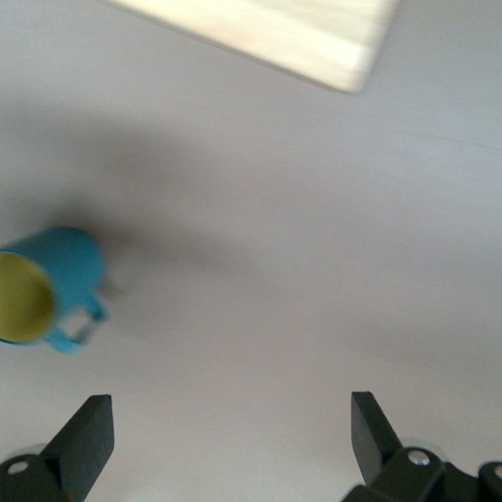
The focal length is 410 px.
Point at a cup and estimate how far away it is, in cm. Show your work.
Location: (21, 287)
Edge pixels: (30, 237), (32, 344)
Span in pixels = √((32 - 30)² + (344 - 237)²) = 107 px
Physical span ≈ 8.9 cm
Depth = focal length × physical span / span in pixels = 410 × 8.9 / 107 = 34.1 cm
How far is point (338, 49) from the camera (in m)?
0.34
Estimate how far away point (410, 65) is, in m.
0.35
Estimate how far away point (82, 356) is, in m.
0.44
